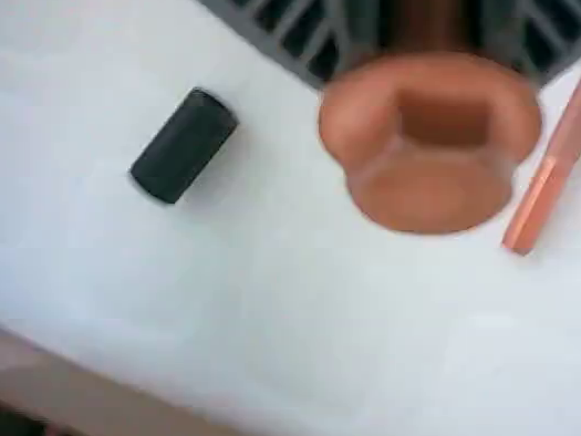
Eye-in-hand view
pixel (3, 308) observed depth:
10.1 inches
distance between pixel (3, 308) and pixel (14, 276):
0.7 inches
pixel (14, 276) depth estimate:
10.1 inches
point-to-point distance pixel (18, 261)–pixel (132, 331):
2.7 inches
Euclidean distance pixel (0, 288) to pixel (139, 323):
2.8 inches
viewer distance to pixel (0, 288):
10.0 inches
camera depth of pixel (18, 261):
10.1 inches
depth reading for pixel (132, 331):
10.8 inches
